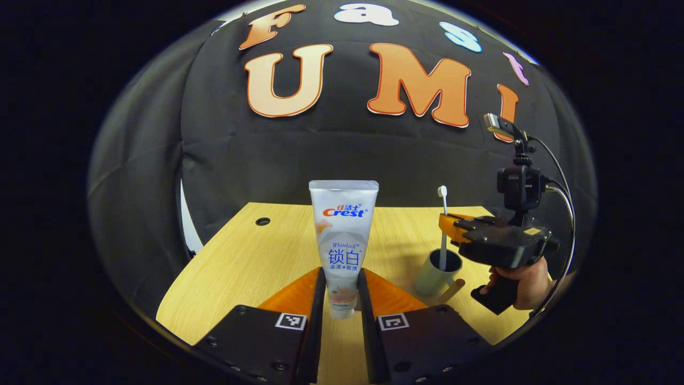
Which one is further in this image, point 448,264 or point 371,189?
point 448,264

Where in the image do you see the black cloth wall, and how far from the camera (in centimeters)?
(331,144), 53.4 centimeters

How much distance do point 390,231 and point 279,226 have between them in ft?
1.20

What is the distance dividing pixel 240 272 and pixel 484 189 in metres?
0.98

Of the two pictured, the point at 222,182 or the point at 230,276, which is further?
the point at 222,182

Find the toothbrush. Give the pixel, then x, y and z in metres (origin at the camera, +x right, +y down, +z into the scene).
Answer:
[442, 259], at (0.195, 0.138, 0.270)

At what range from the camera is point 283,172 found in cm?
59.0

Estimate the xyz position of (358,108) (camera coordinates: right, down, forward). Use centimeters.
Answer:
(5.2, -30.8, 46.5)

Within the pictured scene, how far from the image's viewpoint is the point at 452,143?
49.3cm

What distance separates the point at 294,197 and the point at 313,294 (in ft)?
1.90

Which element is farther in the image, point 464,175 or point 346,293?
point 464,175

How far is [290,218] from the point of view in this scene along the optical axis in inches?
23.11

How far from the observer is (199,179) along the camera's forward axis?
497 mm

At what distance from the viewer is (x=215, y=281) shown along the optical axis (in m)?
0.28

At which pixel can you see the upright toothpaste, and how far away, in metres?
(343, 240), 0.109 metres

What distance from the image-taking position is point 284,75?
1.302 feet

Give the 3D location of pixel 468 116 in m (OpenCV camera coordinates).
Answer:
(0.459, -0.326, 0.426)

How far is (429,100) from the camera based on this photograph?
418mm

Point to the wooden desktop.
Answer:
[251, 262]

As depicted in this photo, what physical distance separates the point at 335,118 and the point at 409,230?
47.2cm

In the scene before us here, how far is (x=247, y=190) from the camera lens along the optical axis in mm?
627
